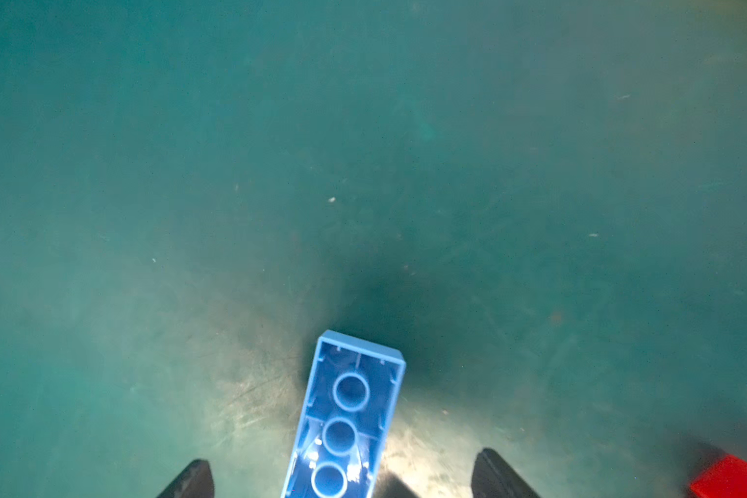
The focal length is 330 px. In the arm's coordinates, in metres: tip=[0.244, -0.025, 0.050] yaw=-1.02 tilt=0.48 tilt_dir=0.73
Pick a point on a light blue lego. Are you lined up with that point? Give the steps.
Light blue lego: pixel (349, 391)
Going straight down, the gripper lands at: (341, 417)
Error right in the image ≈ 0.003 m
Error up in the image ≈ 0.007 m
Image right, in the arm's axes = (cos(yaw), sin(yaw)) = (cos(-1.02), sin(-1.02)) = (0.523, -0.852)
Image up, in the arm's axes = (-sin(yaw), cos(yaw)) = (0.852, 0.523)
Move = error right × image right + error up × image up = 0.003 × (0.523, -0.852) + 0.007 × (0.852, 0.523) = (0.008, 0.001) m
Goal = tip + move = (0.244, -0.025) + (0.008, 0.001) = (0.252, -0.024) m
Distance to move = √(0.008² + 0.001²) = 0.008 m
Lined up (within 0.02 m)? 0.008 < 0.02, so yes
